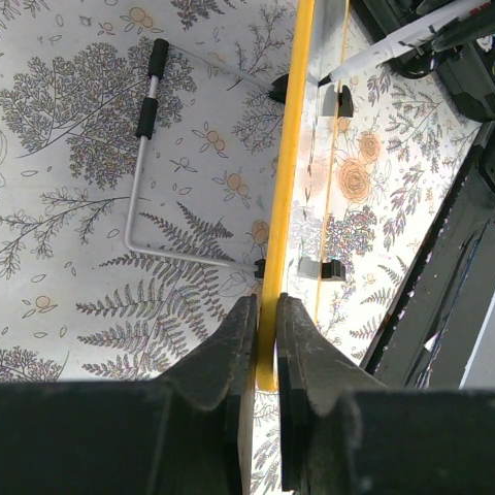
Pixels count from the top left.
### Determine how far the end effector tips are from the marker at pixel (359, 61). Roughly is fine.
About 12 cm straight-line.

